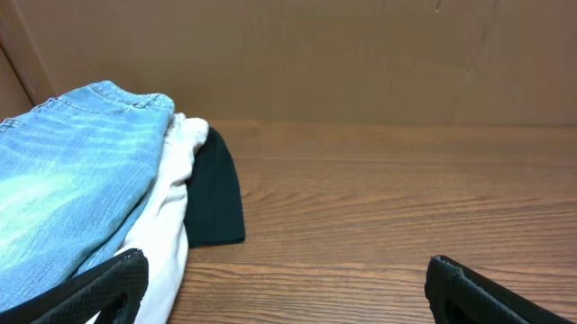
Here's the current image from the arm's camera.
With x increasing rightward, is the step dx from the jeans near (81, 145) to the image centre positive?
yes
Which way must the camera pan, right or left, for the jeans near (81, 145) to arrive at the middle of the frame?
left
